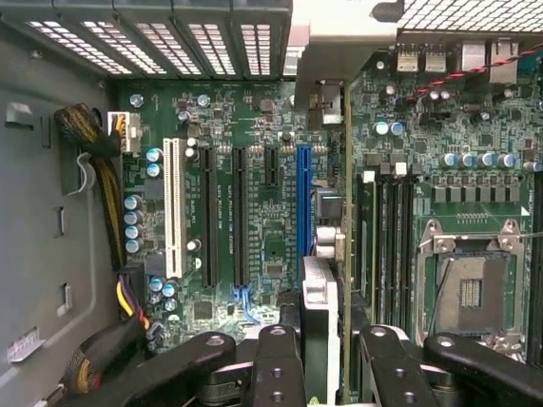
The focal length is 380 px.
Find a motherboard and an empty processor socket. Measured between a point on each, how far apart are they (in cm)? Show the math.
Motherboard: at (451, 137), depth ≈ 25.0 cm
Empty processor socket: at (471, 289), depth ≈ 25.7 cm
Gap in the image plane ≈ 10.5 cm
Depth gap = 25.7 − 25.0 = 0.7 cm
Distance = √(gap in the image plane² + depth gap²) = √(10.5² + 0.7²) = 10.5 cm
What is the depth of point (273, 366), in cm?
8.7
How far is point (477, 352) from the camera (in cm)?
9.6
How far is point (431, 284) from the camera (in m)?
0.254
